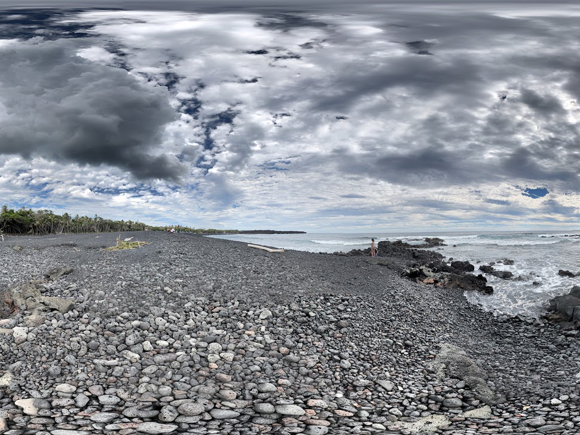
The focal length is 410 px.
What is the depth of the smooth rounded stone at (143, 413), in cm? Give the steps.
Edges: (122, 411), (159, 413)
Physical size ≈ 35.8 cm
Size in pixels = √((159 − 122)² + (413 − 411)²) = 37 px
Depth = focal length × physical size / size in pixels = 410 × 35.8 / 37 = 396.7 cm
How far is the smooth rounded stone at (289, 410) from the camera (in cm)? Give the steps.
Edges: (275, 410), (304, 410)
Physical size ≈ 29.5 cm
Size in pixels = 304 − 275 = 29 px
Depth = focal length × physical size / size in pixels = 410 × 29.5 / 29 = 417.1 cm
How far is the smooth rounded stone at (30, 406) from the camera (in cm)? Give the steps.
Edges: (15, 404), (50, 404)
Physical size ≈ 35.3 cm
Size in pixels = 50 − 15 = 35 px
Depth = focal length × physical size / size in pixels = 410 × 35.3 / 35 = 413.5 cm
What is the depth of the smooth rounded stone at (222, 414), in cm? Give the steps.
Edges: (209, 412), (240, 414)
Physical size ≈ 30.9 cm
Size in pixels = √((240 − 209)² + (414 − 412)²) = 31 px
Depth = focal length × physical size / size in pixels = 410 × 30.9 / 31 = 408.7 cm
